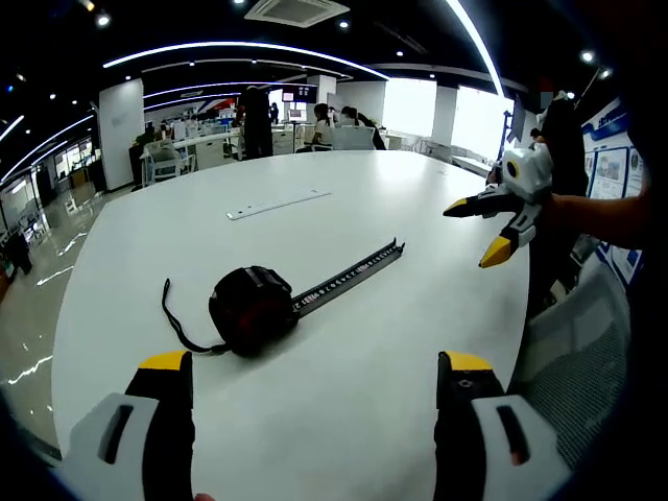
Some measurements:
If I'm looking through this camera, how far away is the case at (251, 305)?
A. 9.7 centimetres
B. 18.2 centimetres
B
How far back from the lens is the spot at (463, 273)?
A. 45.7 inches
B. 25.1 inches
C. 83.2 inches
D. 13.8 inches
D
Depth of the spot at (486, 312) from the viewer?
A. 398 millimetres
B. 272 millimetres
B
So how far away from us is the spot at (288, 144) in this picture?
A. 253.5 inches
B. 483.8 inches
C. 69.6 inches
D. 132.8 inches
D
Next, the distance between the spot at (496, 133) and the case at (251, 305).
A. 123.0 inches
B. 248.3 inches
B
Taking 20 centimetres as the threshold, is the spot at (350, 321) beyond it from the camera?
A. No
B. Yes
B
